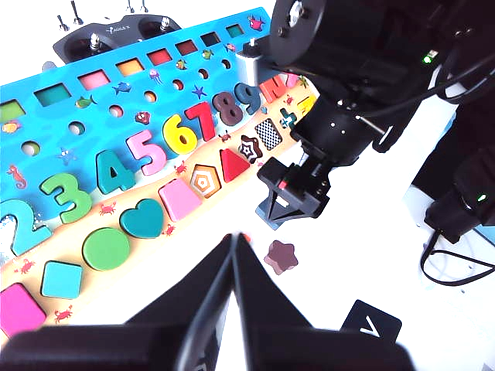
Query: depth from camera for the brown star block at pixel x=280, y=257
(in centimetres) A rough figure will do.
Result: The brown star block at pixel x=280, y=257 lies at roughly 36 centimeters from the camera.
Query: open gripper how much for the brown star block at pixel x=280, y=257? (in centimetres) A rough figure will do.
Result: The physical width of the brown star block at pixel x=280, y=257 comes out to 3 centimeters.
